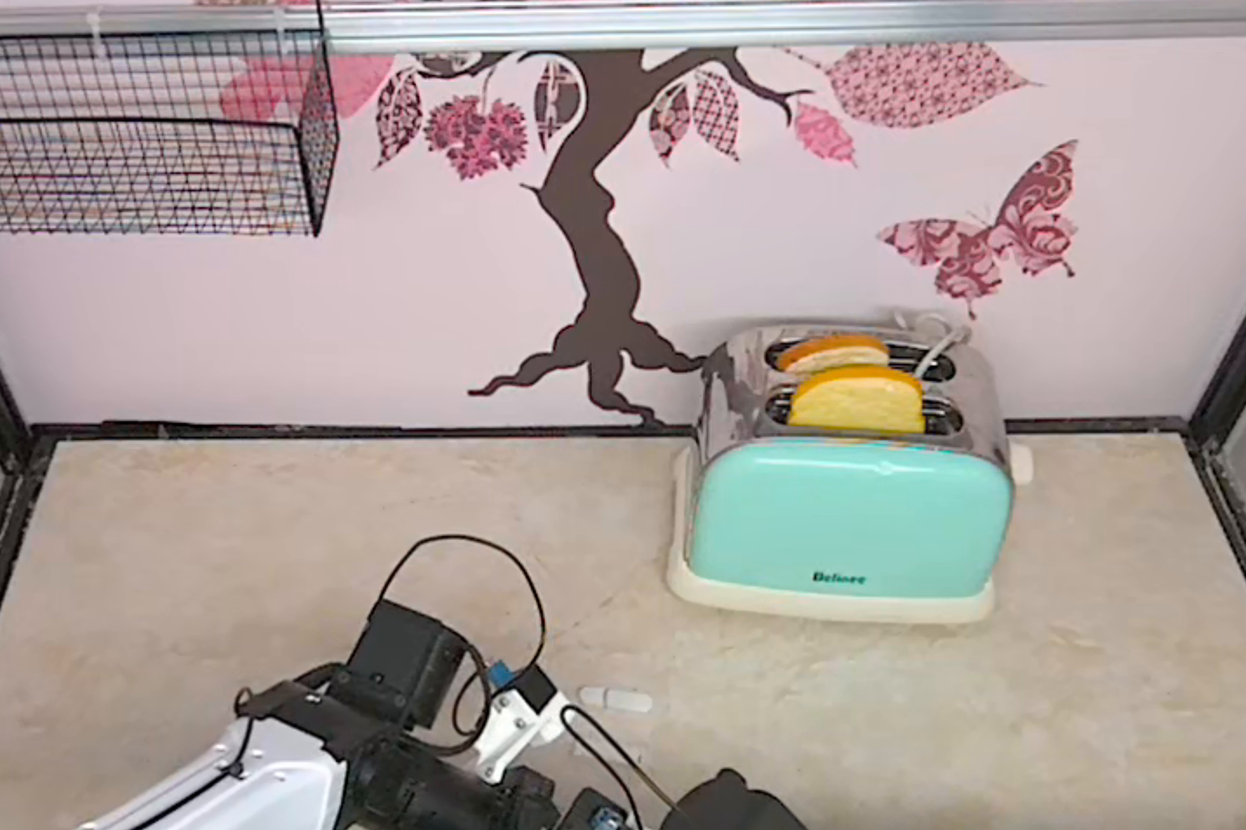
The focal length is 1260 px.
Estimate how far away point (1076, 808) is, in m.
0.975
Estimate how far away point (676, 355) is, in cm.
121.9
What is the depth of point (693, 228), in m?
1.108
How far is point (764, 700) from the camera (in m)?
1.045
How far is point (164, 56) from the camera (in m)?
0.933
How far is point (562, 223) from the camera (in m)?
1.112
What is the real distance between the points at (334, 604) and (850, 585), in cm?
44.0
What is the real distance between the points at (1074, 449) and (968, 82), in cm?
39.1
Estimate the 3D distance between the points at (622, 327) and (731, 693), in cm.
37.0
